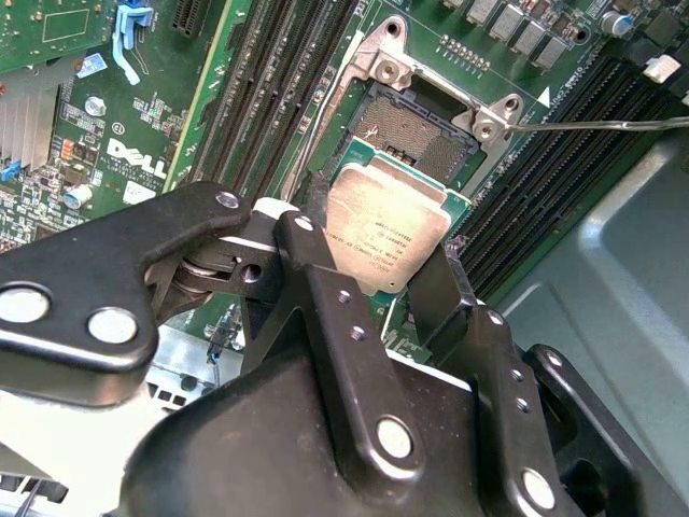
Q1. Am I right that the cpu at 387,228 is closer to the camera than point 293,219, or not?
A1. no

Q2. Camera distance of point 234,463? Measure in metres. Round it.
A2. approximately 0.05 metres

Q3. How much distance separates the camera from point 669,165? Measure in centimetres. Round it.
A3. approximately 17 centimetres

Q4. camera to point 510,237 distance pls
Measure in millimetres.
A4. approximately 200 millimetres

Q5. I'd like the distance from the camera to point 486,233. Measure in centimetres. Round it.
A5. approximately 20 centimetres

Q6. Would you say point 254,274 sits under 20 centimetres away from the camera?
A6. yes

